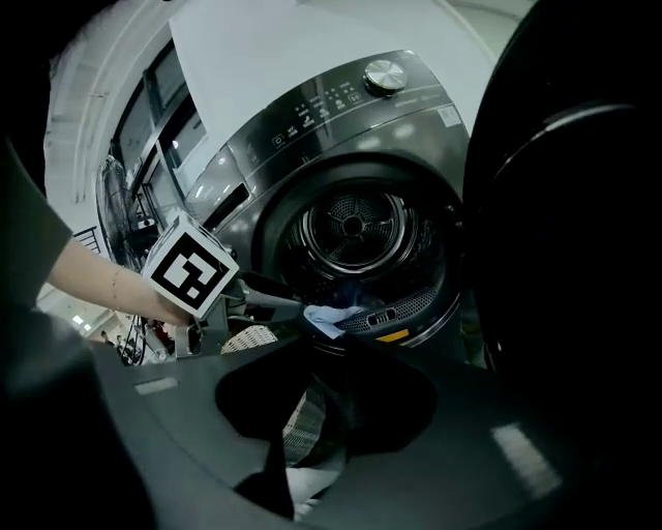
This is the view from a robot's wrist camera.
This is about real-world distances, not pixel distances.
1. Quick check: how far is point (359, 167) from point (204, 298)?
26.0 cm
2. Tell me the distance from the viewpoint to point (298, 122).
19.2 cm
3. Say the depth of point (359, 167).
21.7 cm
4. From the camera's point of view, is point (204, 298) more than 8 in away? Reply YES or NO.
NO
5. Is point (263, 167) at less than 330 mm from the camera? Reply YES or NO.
YES
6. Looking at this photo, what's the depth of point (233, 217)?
27.6 cm
